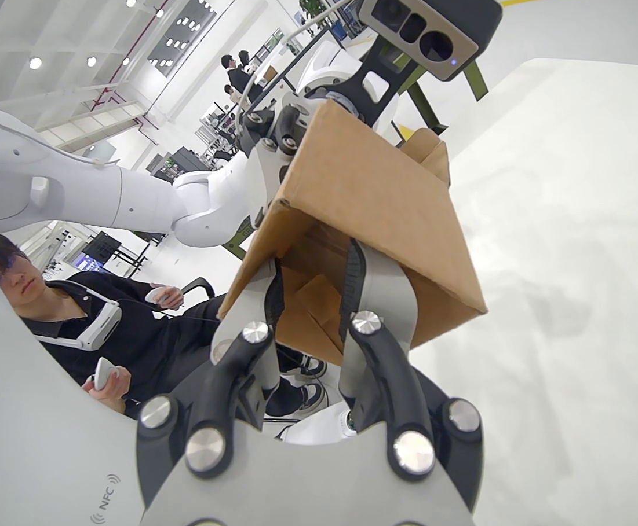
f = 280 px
Could you check which is nearer to the camera, the spot at (x=552, y=275) or the spot at (x=474, y=253)?
spot at (x=552, y=275)
How far is the spot at (x=560, y=48) from where the picture was taken (m)? Just the number.
1.54
I want to know how far the spot at (x=525, y=24) is from the camera. [m] Just the number.
1.96
